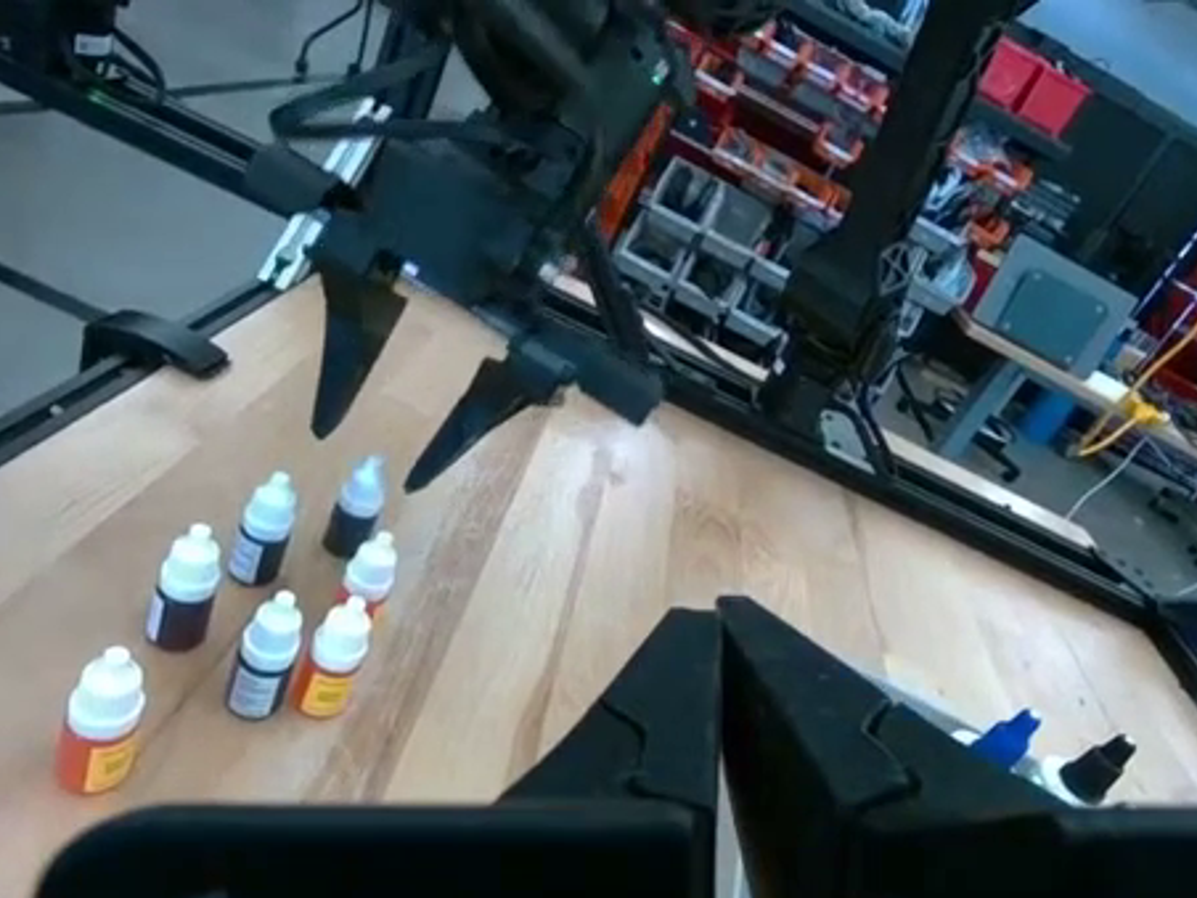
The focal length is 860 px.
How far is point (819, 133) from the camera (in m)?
2.090
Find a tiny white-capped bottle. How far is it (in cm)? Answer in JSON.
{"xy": [271, 639], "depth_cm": 27.1}
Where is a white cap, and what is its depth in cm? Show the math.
Pixel: (107, 700)
Edge pixels: (91, 738), (129, 653)
Size in the image = √((129 − 91)² + (738 − 653)²) = 93 px
Actual size ≈ 2.5 cm
Distance = focal length × actual size ÷ size in the image = 860 × 2.5 ÷ 93 = 23.1 cm
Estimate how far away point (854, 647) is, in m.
0.495
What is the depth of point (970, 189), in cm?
203.2
